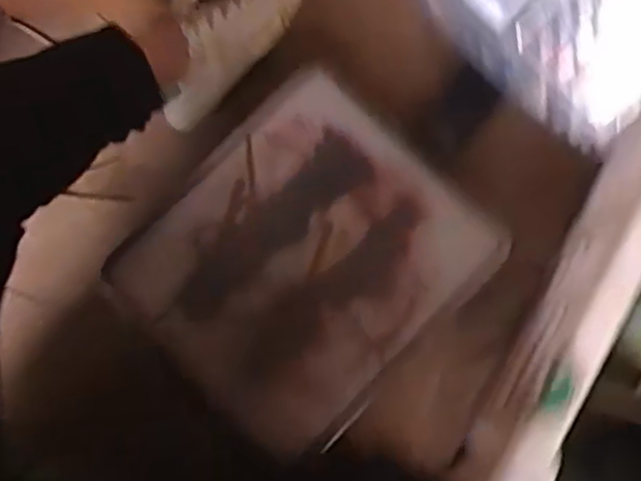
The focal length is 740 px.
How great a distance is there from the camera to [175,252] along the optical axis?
2.435ft

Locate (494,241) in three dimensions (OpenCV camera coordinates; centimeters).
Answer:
(17.7, 0.1, 75.2)

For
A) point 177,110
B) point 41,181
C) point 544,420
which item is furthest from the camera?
point 177,110

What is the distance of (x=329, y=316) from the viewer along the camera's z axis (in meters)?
0.739

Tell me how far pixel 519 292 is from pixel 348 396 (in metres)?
0.204

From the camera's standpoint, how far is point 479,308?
0.762 meters

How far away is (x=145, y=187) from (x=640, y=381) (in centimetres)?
57.6

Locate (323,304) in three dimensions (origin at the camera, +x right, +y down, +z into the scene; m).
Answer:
(0.003, 0.064, 0.742)

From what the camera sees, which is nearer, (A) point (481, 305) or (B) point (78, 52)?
(B) point (78, 52)

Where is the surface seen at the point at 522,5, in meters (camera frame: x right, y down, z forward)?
(0.150, -0.174, 0.550)

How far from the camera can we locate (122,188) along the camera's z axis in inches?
33.98

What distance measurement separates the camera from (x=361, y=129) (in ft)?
2.540

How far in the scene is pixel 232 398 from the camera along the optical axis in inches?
27.44

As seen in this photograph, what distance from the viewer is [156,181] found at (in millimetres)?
895

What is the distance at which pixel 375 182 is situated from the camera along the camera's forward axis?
762 millimetres

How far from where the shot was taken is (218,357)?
0.716 m

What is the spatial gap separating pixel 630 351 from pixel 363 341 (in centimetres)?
24.3

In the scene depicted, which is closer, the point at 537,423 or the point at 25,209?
the point at 537,423

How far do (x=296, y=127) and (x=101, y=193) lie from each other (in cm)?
24.6

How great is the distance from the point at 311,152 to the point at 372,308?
17.4cm

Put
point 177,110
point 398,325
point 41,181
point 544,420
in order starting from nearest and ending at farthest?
point 544,420 < point 41,181 < point 398,325 < point 177,110

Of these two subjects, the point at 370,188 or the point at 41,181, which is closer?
the point at 41,181

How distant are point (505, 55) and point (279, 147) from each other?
278 mm
